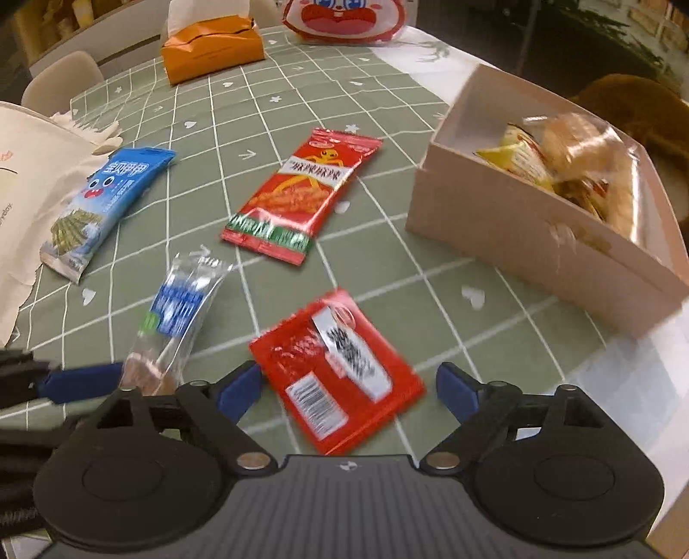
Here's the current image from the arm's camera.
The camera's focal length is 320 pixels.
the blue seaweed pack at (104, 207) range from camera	8 inches
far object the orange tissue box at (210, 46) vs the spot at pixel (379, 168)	the orange tissue box at (210, 46)
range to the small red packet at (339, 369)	6 inches
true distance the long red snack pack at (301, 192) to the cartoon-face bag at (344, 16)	16 inches
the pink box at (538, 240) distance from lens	6 inches
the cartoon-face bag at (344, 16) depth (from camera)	15 inches
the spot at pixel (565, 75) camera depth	53 inches
